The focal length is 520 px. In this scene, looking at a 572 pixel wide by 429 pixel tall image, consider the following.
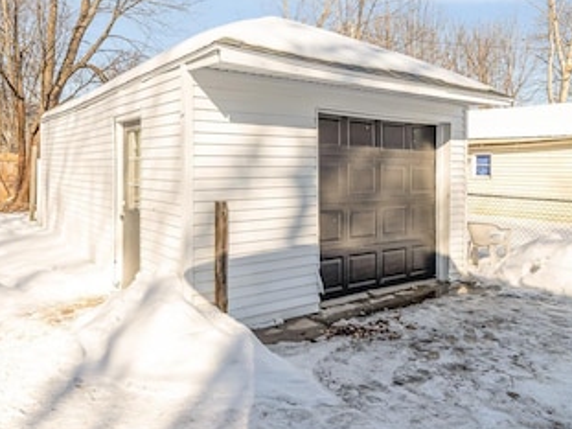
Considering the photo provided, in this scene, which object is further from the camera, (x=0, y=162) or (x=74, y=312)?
(x=0, y=162)

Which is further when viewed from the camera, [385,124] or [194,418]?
[385,124]

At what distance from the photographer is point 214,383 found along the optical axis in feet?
12.8

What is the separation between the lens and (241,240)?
5328 millimetres

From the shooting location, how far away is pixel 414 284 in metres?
7.18

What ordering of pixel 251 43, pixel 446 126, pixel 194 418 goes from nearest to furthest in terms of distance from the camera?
pixel 194 418
pixel 251 43
pixel 446 126

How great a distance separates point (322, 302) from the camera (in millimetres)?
6160

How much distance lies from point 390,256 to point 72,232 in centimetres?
551

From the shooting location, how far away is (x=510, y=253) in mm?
8598

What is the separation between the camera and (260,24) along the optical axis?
224 inches

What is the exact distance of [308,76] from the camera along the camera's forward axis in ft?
16.5

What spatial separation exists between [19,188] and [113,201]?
32.8 ft

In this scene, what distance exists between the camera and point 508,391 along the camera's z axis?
418 centimetres

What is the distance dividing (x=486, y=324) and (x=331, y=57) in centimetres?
328

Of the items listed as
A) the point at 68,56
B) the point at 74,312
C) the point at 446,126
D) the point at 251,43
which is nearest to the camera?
the point at 251,43

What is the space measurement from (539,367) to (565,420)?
1012 millimetres

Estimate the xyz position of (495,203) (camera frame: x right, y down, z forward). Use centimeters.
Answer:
(684, -40, 1794)

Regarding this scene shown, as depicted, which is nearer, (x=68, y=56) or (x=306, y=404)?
(x=306, y=404)

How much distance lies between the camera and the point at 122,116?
640 centimetres

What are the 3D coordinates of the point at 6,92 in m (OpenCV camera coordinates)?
(-12.53, -5.44, 22.28)

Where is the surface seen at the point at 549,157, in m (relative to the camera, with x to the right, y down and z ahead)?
(8.05, -1.79, 16.90)

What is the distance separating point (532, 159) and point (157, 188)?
1496 cm

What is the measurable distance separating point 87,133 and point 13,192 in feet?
31.1
